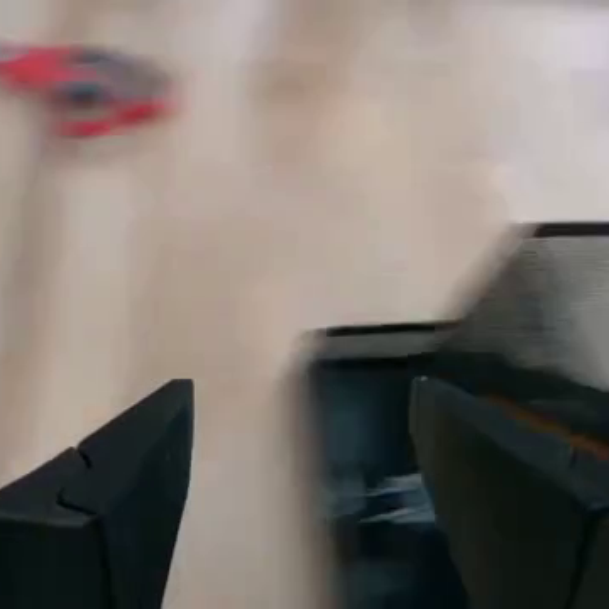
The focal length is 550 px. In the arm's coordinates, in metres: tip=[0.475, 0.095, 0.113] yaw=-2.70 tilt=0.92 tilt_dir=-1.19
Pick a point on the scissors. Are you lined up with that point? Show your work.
Scissors: at (104, 90)
Spot straight below the gripper: (251, 519)
Error right in the image ≈ -0.083 m
Error up in the image ≈ 0.216 m
Image right, in the arm's axes = (cos(yaw), sin(yaw)) = (cos(-2.70), sin(-2.70)) = (-0.904, -0.427)
Image up, in the arm's axes = (-sin(yaw), cos(yaw)) = (0.427, -0.904)
Move = error right · image right + error up · image up = -0.083 · (-0.904, -0.427) + 0.216 · (0.427, -0.904) = (0.167, -0.160) m
Goal = tip + move = (0.475, 0.095) + (0.167, -0.160) = (0.642, -0.065) m
Length of the move = √(0.167² + (-0.160)²) = 0.231 m
Lined up (within 0.02 m)? 0.231 ≥ 0.02, so no
